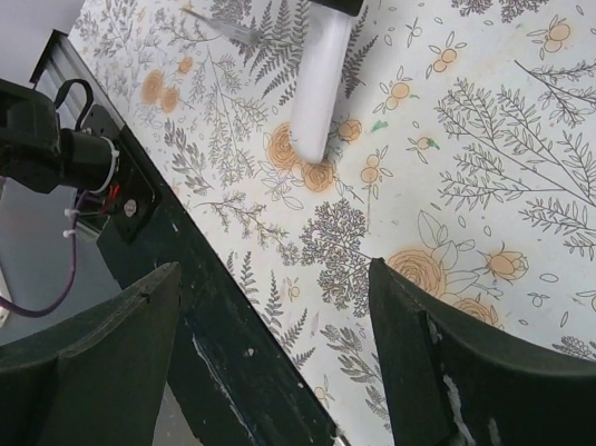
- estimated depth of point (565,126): 24 cm.
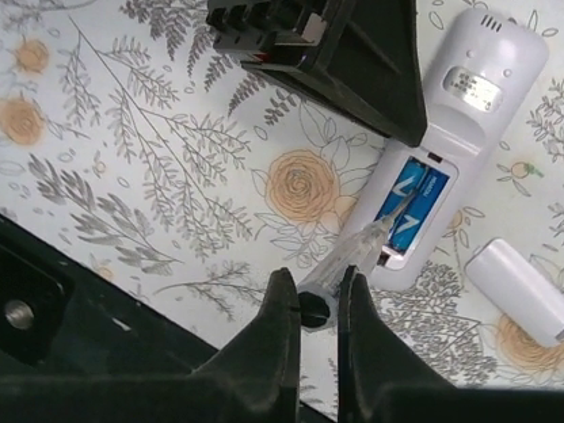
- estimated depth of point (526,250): 26 cm.
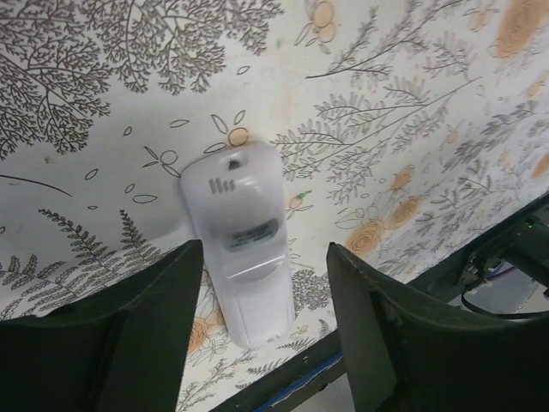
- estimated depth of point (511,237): 41 cm.
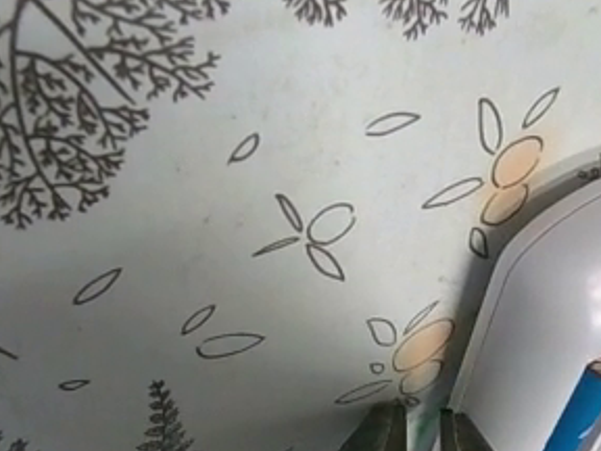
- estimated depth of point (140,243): 9 cm.
